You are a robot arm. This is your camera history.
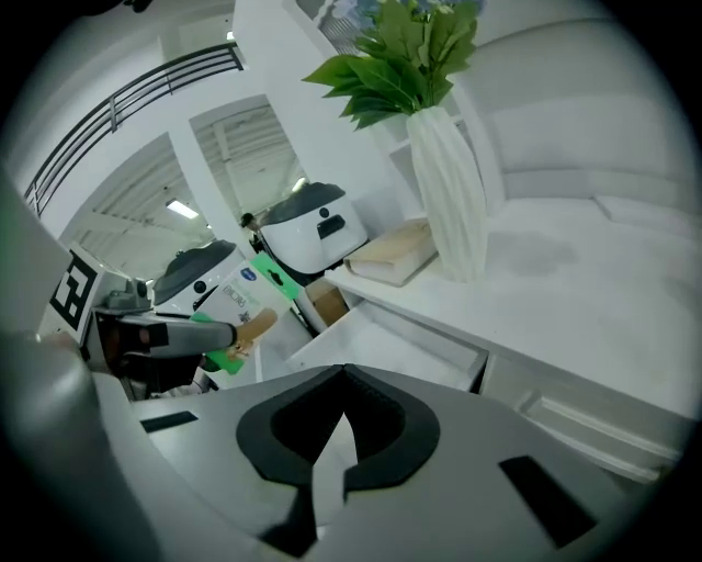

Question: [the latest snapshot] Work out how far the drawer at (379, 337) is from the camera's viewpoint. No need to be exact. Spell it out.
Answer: Forty-four centimetres.

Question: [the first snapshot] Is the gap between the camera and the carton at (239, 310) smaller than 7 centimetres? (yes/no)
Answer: No.

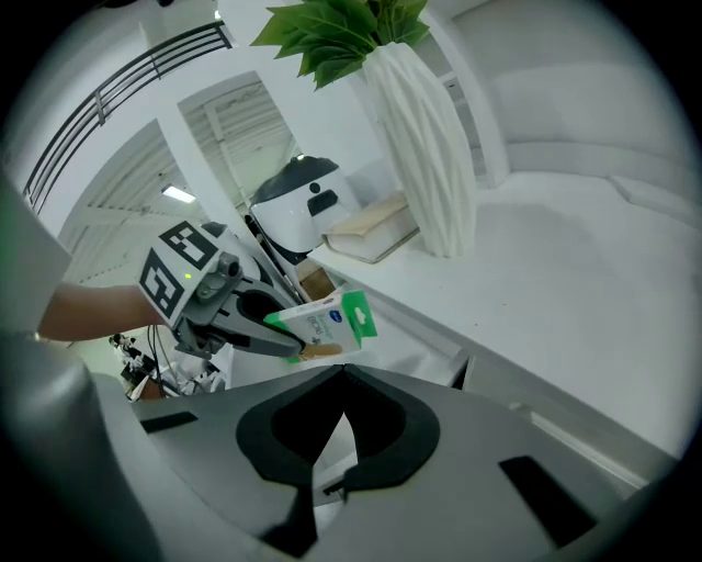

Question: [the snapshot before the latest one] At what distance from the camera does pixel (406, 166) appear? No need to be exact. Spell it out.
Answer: Forty-nine centimetres.

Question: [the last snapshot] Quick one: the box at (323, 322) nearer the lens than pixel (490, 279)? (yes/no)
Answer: No.

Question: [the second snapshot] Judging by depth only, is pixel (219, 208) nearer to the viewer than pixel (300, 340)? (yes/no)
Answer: No.

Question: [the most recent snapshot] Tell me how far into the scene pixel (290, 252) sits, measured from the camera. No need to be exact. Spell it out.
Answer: Eighty centimetres.

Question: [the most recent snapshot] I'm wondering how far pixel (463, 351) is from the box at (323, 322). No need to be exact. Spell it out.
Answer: Nineteen centimetres.

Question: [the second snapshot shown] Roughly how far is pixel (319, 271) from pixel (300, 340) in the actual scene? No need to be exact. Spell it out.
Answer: Thirty-eight centimetres.

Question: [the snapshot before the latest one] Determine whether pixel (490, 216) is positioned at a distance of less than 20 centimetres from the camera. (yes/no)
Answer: No.

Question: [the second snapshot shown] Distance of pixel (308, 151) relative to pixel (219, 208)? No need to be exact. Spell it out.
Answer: Eighty-seven centimetres.

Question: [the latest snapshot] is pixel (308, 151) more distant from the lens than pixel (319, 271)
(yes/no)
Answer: Yes.

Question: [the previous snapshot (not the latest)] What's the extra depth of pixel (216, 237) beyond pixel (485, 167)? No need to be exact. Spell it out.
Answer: Eighty-two centimetres.

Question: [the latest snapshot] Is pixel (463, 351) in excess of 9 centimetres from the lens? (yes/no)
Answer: Yes.

